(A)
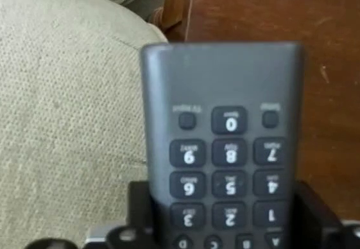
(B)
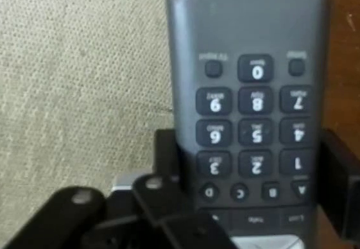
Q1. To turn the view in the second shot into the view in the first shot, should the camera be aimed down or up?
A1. up

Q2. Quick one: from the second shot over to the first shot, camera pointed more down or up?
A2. up

